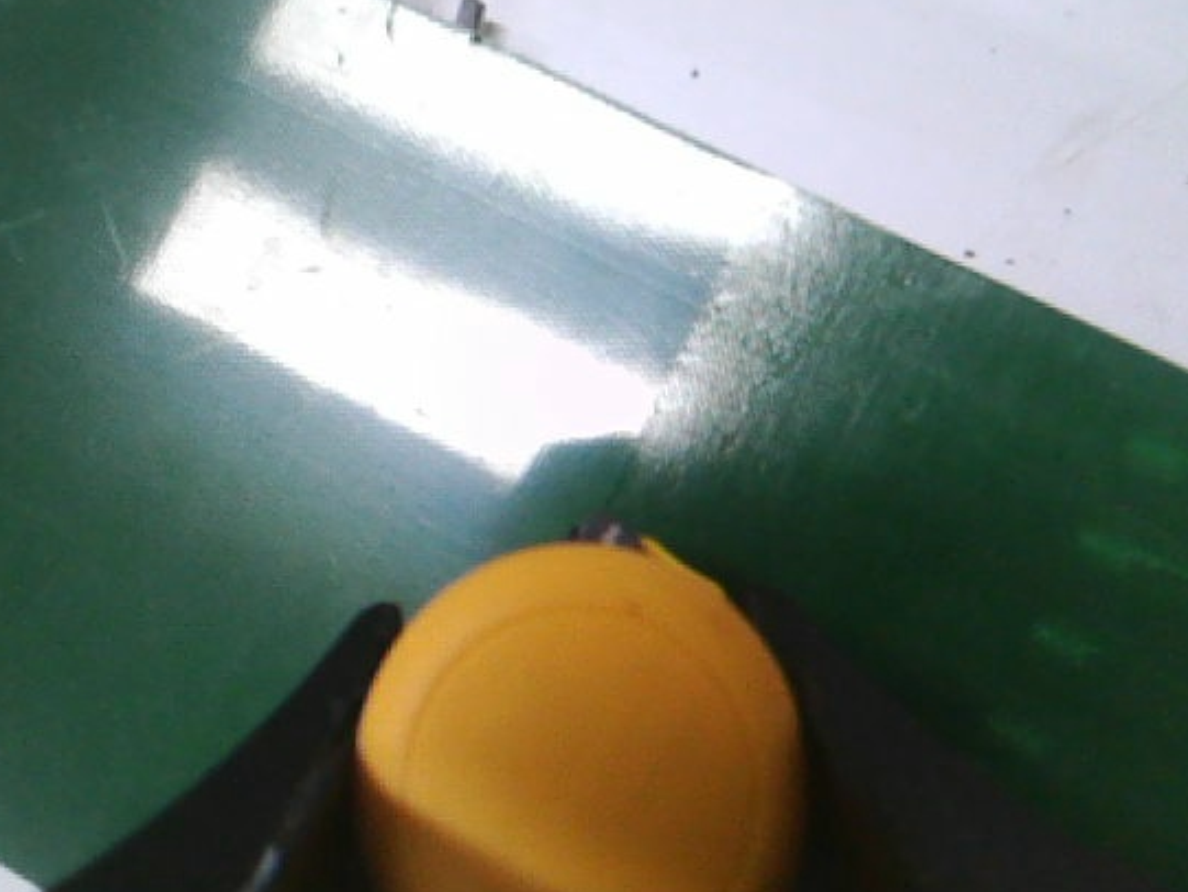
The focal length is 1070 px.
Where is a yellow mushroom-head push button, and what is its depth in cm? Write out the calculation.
Pixel: (583, 759)
Edges: (359, 740), (800, 740)
Apparent size = 800 - 359 = 441 px
Physical size ≈ 3.6 cm
Depth = focal length · physical size / apparent size = 1070 · 3.6 / 441 = 8.7 cm
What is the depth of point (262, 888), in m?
0.07
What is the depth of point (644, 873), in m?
0.08
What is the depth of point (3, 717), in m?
0.17
